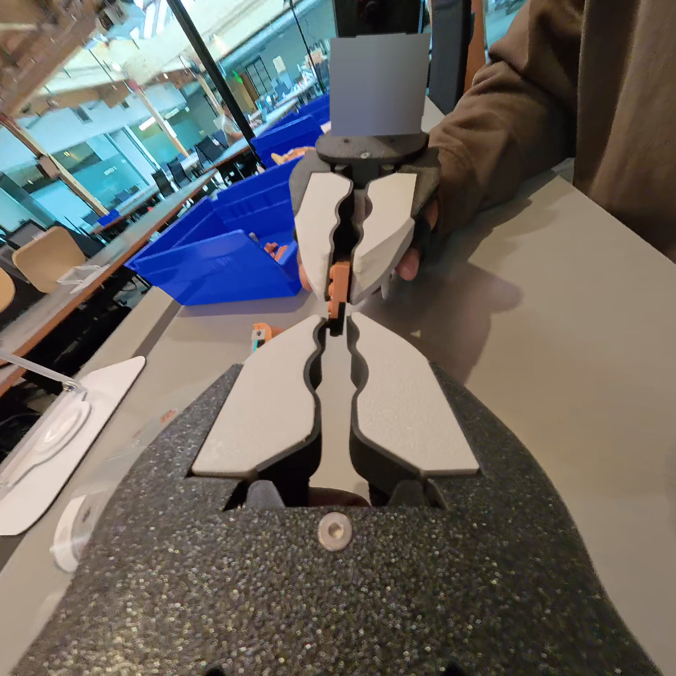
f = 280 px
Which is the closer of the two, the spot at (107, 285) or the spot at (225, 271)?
The spot at (225, 271)
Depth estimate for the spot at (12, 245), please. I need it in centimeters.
190.0 cm
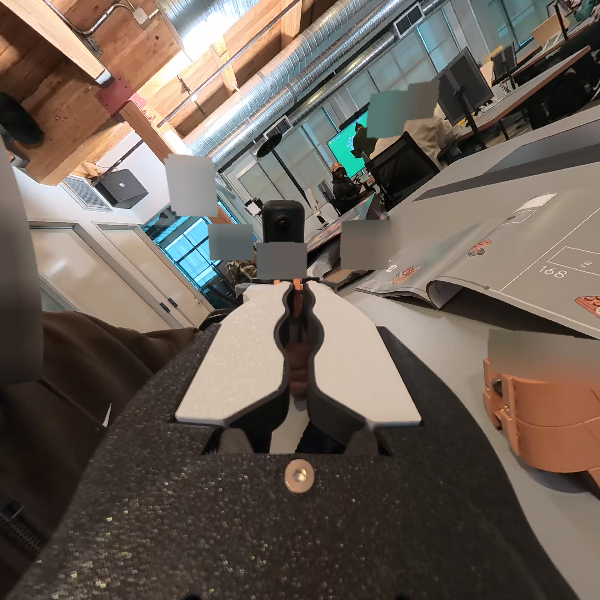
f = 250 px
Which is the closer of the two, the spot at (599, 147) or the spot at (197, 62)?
The spot at (599, 147)
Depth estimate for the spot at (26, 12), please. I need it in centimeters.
170.5 cm
